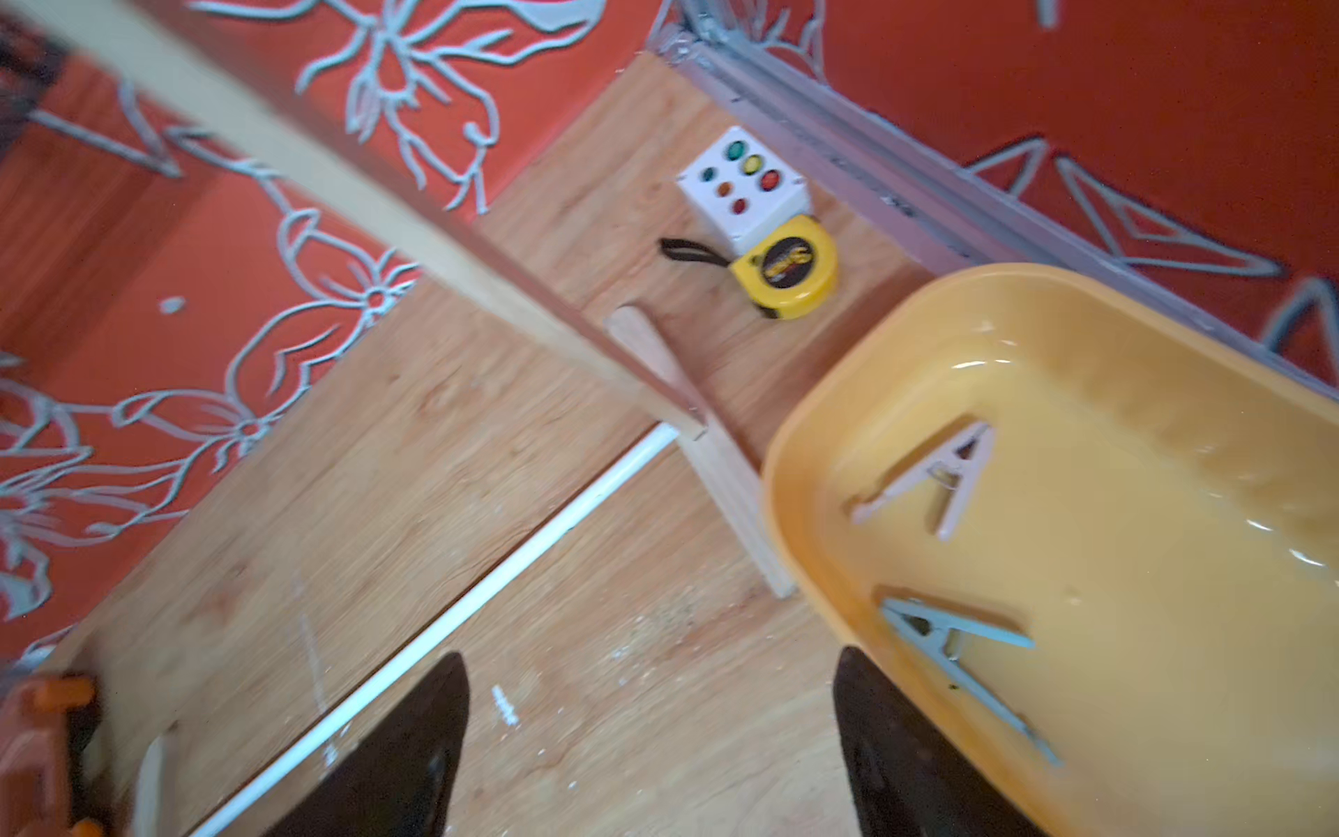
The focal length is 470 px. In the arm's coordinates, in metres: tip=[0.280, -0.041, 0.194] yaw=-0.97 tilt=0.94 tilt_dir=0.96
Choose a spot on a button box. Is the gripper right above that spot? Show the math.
Button box: pixel (743, 183)
Where the gripper would land: (808, 641)
Error right in the picture ≈ -0.007 m
Error up in the picture ≈ 0.266 m
Picture right, in the arm's axes = (cos(yaw), sin(yaw)) = (cos(-0.97), sin(-0.97)) = (0.565, -0.825)
Picture up, in the arm's axes = (-sin(yaw), cos(yaw)) = (0.825, 0.565)
Move = error right × picture right + error up × picture up = -0.007 × (0.565, -0.825) + 0.266 × (0.825, 0.565) = (0.215, 0.156) m
New position = tip + move = (0.280, -0.041) + (0.215, 0.156) = (0.495, 0.115) m
Length of the move = √(0.215² + 0.156²) = 0.266 m
Lined up (within 0.02 m)? 0.266 ≥ 0.02, so no
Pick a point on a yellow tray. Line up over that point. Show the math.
Yellow tray: pixel (1013, 278)
Where the gripper would land: (808, 641)
Error right in the picture ≈ 0.110 m
Error up in the picture ≈ 0.136 m
Picture right, in the arm's axes = (cos(yaw), sin(yaw)) = (cos(-0.97), sin(-0.97)) = (0.565, -0.825)
Picture up, in the arm's axes = (-sin(yaw), cos(yaw)) = (0.825, 0.565)
Move = error right × picture right + error up × picture up = 0.110 × (0.565, -0.825) + 0.136 × (0.825, 0.565) = (0.174, -0.014) m
New position = tip + move = (0.280, -0.041) + (0.174, -0.014) = (0.454, -0.055) m
Length of the move = √(0.174² + (-0.014)²) = 0.175 m
Already lined up (within 0.02 m)? 0.175 ≥ 0.02, so no
